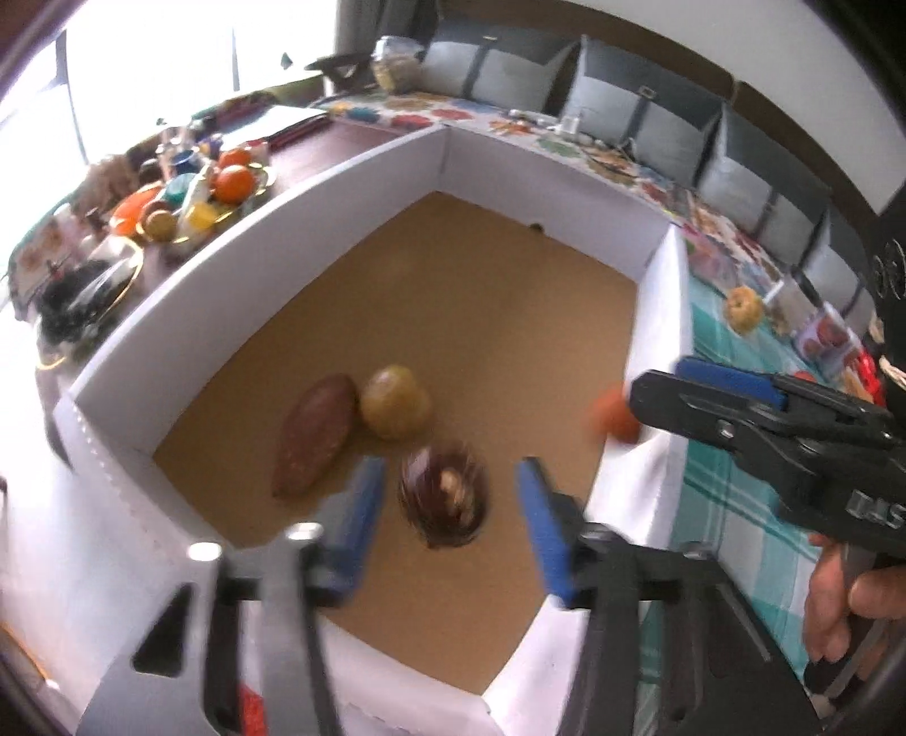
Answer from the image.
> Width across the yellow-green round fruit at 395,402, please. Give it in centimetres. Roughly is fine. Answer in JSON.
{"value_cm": 4}
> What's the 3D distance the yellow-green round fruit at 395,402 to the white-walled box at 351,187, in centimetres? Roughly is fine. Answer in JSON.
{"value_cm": 20}
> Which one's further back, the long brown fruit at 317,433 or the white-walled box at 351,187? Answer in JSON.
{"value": "white-walled box"}
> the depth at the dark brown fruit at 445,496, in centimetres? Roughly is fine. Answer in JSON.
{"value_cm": 11}
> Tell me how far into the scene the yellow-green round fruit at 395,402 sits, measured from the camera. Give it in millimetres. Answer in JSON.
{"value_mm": 204}
